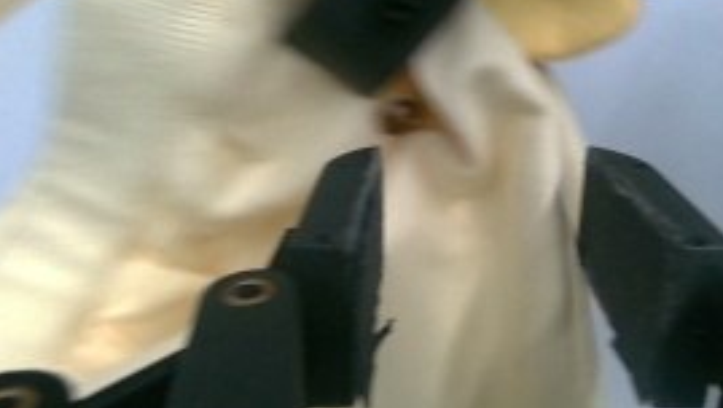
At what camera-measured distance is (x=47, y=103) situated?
0.966 ft

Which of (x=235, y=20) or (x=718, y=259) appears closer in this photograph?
(x=718, y=259)

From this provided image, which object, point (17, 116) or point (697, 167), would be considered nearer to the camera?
point (697, 167)

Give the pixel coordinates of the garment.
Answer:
(469,347)

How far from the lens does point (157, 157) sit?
13.6 cm

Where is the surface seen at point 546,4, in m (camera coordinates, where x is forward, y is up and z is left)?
(0.111, 0.040, -0.037)

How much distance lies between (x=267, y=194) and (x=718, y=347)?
0.10 metres

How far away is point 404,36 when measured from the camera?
113 millimetres

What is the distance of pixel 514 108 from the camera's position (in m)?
0.12

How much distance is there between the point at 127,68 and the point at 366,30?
52mm

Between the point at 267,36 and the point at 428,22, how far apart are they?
0.109ft

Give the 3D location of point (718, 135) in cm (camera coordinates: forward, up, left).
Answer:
(22.5, 2.8, -14.9)

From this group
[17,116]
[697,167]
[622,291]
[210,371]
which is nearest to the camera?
[210,371]

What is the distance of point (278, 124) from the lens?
133mm

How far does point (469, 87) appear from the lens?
117 millimetres

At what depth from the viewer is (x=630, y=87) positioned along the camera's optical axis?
0.25 meters

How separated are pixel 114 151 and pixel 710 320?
0.12 metres

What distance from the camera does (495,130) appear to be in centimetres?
12.0
